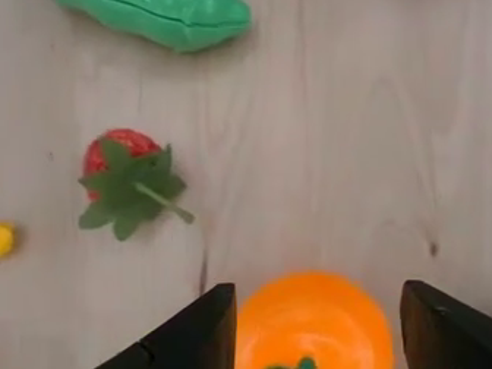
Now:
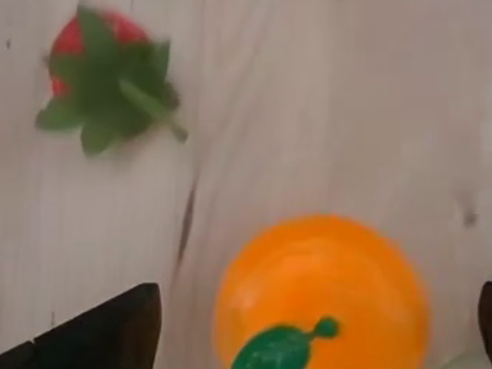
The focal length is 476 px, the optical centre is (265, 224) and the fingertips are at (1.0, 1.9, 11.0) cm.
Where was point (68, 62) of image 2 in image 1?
[96, 177]
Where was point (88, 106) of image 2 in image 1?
[115, 205]
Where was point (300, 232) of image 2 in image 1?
[286, 288]
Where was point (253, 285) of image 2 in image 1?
[253, 334]
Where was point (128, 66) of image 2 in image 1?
[141, 171]
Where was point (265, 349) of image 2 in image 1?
out of view
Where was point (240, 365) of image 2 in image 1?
out of view
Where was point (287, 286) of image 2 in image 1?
[276, 336]
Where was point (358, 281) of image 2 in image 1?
[328, 327]
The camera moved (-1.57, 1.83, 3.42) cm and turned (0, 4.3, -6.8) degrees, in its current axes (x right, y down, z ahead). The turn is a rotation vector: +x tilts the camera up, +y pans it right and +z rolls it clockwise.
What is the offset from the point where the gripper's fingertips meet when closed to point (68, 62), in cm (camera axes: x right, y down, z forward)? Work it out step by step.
Same point in image 1: (96, 177)
Lens distortion: small
Corrected for the turn = (96, 177) rotated by (0, -4.3, 6.8) degrees = (62, 153)
Disparity in y = 153 - 62 = 91 px
Pixels from centre = 153 - 224 = -71 px
Depth = (focal length * move down - pixels from centre * move ahead) / disparity = (476 * 1.83 - (-71) * 3.42) / 91 = (871.08 - (-242.82)) / 91 = 1113.9 / 91 = 12.2 cm
Right of the camera = (x - centre x) * depth / focal length = (68 - 265) * 12.2 / 476 = -5.0 cm
Down from the camera = (y - centre y) * depth / focal length = (62 - 224) * 12.2 / 476 = -4.2 cm
Offset = (right, down, depth) - fingertips = (-5.0, -4.2, 12.2) - (1.0, 1.9, 11.0) = (-6.0, -6.1, 1.2) cm
Is that point where the fingertips would close? no
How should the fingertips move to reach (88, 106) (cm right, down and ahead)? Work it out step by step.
Same point in image 1: (115, 205)
Lens distortion: small
Corrected for the turn = (115, 205) rotated by (0, -4.3, 6.8) degrees = (78, 184)
Disparity in y = 184 - 106 = 78 px
Pixels from centre = 184 - 224 = -40 px
Depth = (focal length * move down - pixels from centre * move ahead) / disparity = (476 * 1.83 - (-40) * 3.42) / 78 = (871.08 - (-136.8)) / 78 = 1007.88 / 78 = 12.9 cm
Right of the camera = (x - centre x) * depth / focal length = (88 - 265) * 12.9 / 476 = -4.8 cm
Down from the camera = (y - centre y) * depth / focal length = (106 - 224) * 12.9 / 476 = -3.2 cm
Offset = (right, down, depth) - fingertips = (-4.8, -3.2, 12.9) - (1.0, 1.9, 11.0) = (-5.8, -5.1, 1.9) cm
Is that point where the fingertips would close? no
